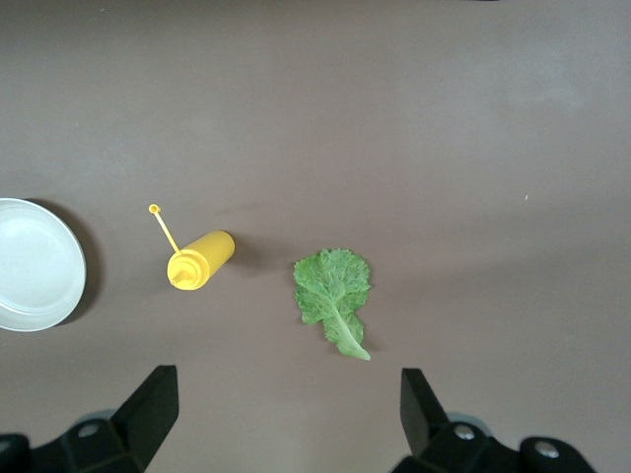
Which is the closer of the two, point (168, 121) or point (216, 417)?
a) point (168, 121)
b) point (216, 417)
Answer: a
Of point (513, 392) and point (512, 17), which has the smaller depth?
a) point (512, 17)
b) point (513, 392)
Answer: a
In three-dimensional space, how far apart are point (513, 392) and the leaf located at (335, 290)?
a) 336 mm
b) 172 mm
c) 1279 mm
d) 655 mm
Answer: a
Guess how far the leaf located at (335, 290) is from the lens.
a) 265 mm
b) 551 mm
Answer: b
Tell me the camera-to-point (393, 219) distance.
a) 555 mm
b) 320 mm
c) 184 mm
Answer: a
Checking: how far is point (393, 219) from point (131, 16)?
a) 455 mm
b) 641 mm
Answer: a
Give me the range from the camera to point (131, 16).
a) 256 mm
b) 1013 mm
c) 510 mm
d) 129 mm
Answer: c
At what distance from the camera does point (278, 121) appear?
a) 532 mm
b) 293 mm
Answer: a
